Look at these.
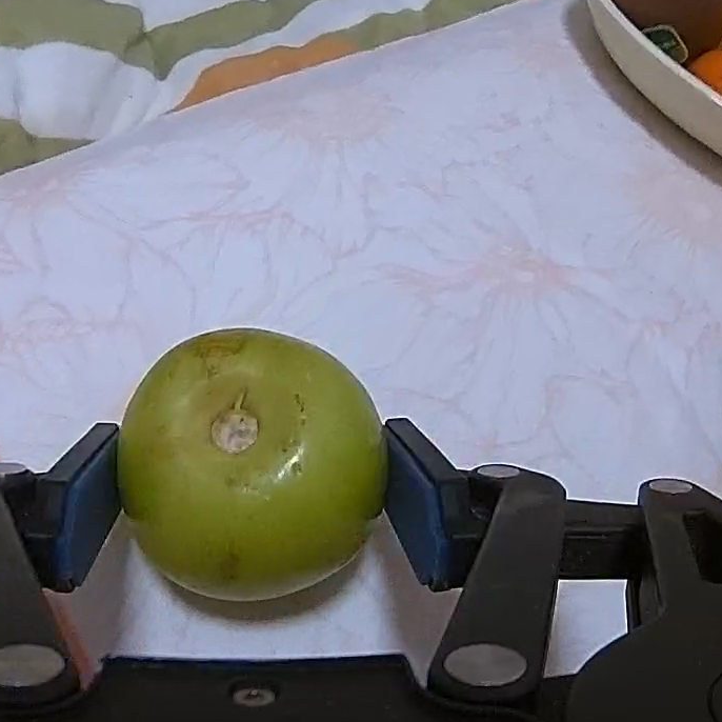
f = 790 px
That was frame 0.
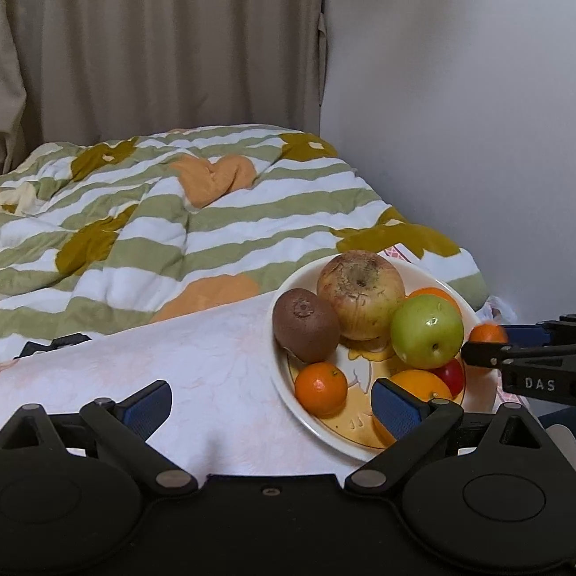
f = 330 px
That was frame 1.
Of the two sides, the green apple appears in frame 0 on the left.
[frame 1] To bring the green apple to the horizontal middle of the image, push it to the left.
